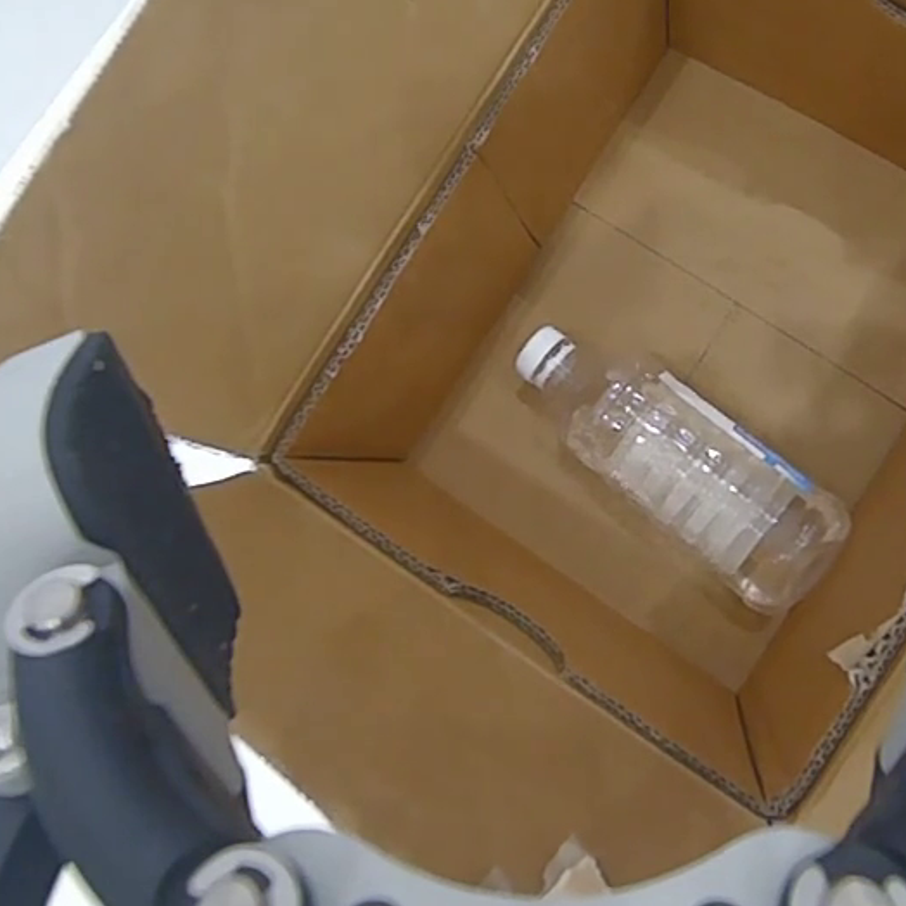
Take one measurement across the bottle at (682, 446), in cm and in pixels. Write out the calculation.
True size ≈ 6.5 cm
Opposite edges: (637, 507), (713, 406)
Apparent size = √((713 - 637)² + (507 - 406)²) = 126 px
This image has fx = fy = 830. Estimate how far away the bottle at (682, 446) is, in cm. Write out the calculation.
Depth = focal length · true size / apparent size = 830 · 6.5 / 126 = 42.8 cm
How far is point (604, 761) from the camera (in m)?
0.264
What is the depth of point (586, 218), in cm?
47.5
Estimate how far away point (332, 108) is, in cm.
28.2
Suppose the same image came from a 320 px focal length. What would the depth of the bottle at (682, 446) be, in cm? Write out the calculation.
Depth = focal length · true size / apparent size = 320 · 6.5 / 126 = 16.5 cm
